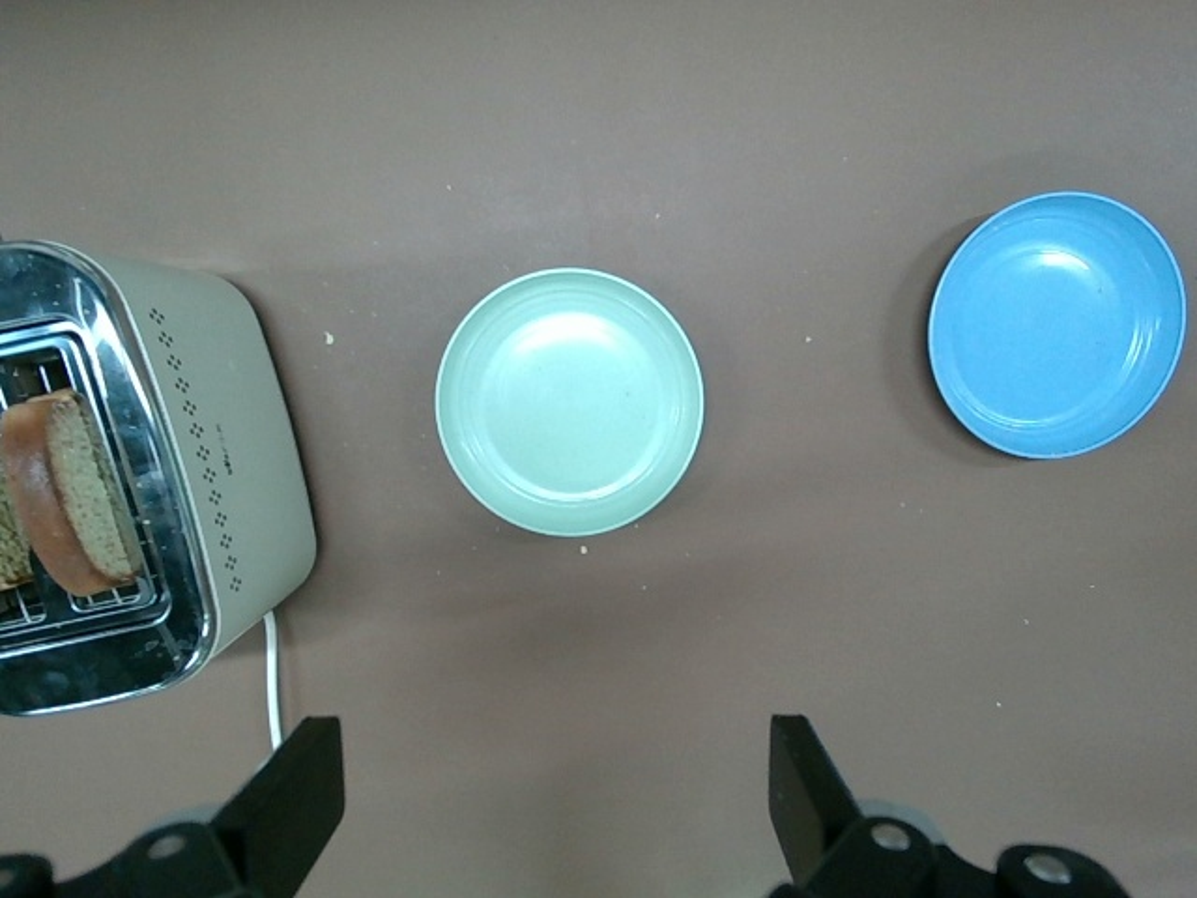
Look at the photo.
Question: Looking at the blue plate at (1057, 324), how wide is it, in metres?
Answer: 0.194 m

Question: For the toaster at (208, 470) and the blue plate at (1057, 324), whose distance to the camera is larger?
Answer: the blue plate

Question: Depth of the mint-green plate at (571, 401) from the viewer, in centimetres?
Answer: 55.5 cm

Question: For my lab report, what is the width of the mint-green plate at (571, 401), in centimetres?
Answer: 19.9 cm

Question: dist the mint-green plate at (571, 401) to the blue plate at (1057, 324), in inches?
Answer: 14.8 in

